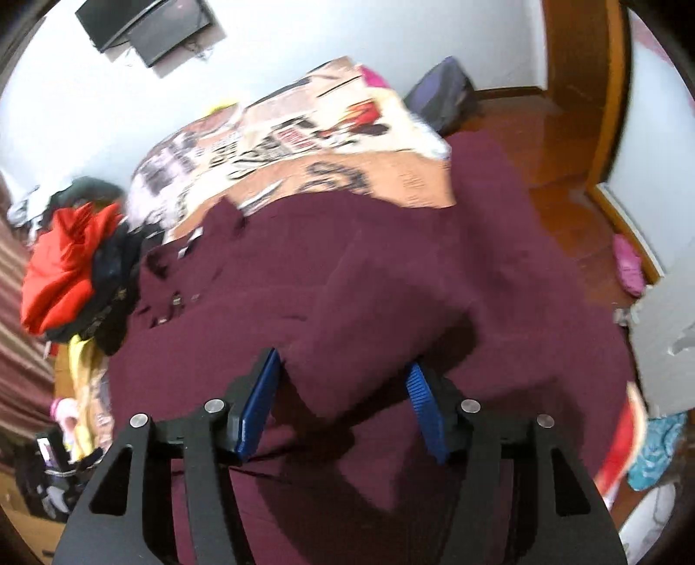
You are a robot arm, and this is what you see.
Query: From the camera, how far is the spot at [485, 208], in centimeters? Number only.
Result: 15.0
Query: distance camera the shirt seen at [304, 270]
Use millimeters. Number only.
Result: 202
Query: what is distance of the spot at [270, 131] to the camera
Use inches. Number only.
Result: 21.1
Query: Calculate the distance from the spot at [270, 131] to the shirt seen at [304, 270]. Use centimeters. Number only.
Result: 50.3
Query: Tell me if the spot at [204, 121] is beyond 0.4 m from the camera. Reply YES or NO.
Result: YES
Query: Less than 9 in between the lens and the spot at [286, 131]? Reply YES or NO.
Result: NO
